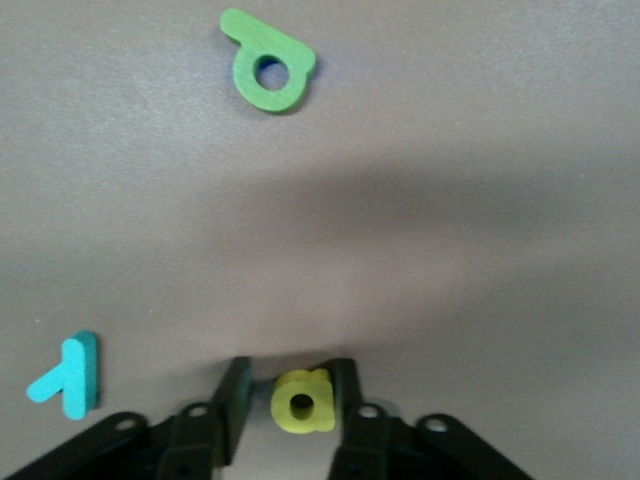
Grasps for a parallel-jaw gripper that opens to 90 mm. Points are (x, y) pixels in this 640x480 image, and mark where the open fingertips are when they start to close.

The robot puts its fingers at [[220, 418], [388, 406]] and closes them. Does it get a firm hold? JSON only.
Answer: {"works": true}

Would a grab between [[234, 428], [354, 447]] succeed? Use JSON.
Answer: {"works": false, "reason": "slips"}

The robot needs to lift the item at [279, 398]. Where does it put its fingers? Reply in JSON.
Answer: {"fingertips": [[245, 403], [360, 395]]}

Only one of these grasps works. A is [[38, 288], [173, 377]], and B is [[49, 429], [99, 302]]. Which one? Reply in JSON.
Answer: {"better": "B", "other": "slips"}

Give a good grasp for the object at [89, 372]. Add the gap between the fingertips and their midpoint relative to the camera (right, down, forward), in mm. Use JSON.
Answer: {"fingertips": [[53, 421], [105, 315]], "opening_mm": 54, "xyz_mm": [-97, 51, 153]}

